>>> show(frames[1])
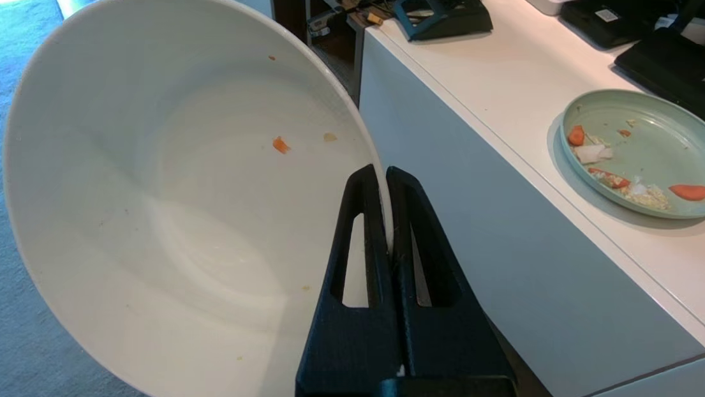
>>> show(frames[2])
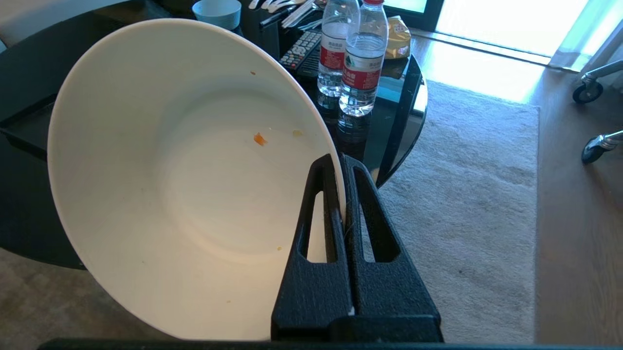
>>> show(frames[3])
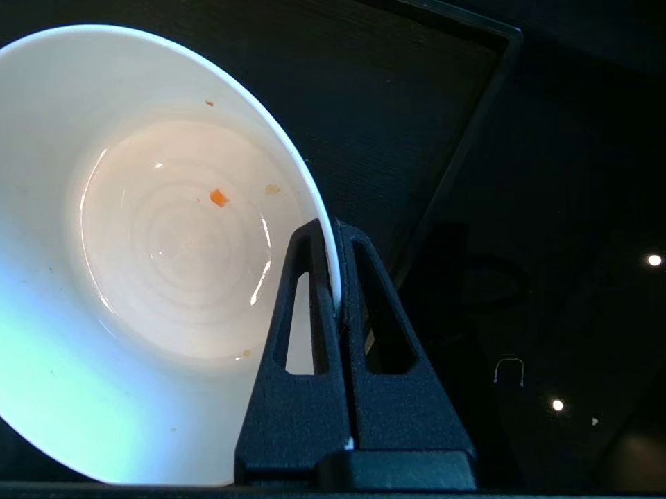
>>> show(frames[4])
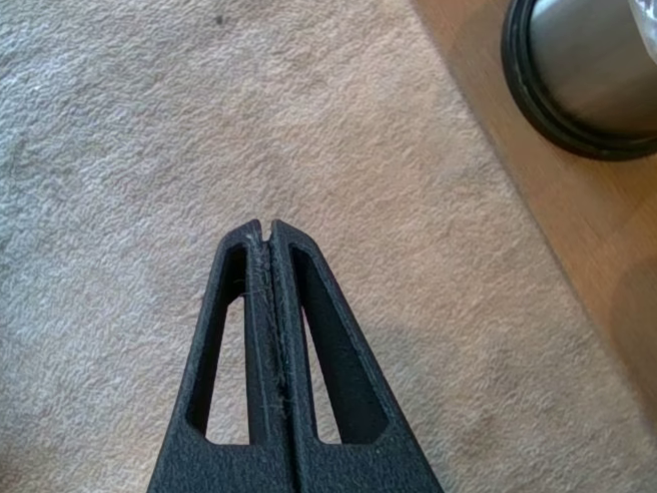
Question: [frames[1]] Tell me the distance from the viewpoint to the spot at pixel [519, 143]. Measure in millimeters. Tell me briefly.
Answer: The spot at pixel [519, 143] lies at roughly 516 millimetres from the camera.

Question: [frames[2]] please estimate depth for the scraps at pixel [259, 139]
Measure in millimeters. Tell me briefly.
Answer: From the lens, the scraps at pixel [259, 139] is about 161 millimetres away.

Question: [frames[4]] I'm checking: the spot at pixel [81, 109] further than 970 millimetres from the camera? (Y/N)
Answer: N.

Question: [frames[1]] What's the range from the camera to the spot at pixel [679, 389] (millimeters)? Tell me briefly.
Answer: The spot at pixel [679, 389] is at a depth of 414 millimetres.

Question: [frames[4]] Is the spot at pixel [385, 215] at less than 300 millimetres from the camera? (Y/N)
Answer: N.

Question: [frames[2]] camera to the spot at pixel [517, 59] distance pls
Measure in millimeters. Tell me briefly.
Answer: Looking through the camera, the spot at pixel [517, 59] is about 1629 millimetres away.

